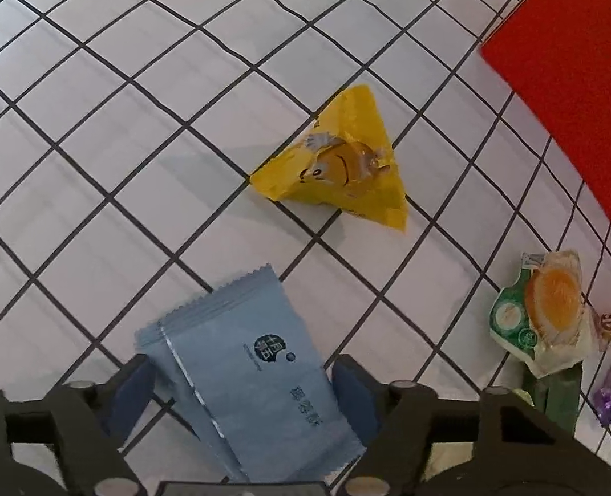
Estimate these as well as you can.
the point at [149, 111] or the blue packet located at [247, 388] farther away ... point at [149, 111]
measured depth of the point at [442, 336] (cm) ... 18.8
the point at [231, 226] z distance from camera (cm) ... 17.3
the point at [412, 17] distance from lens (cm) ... 23.1
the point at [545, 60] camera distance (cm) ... 20.5
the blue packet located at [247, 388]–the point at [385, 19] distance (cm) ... 21.4
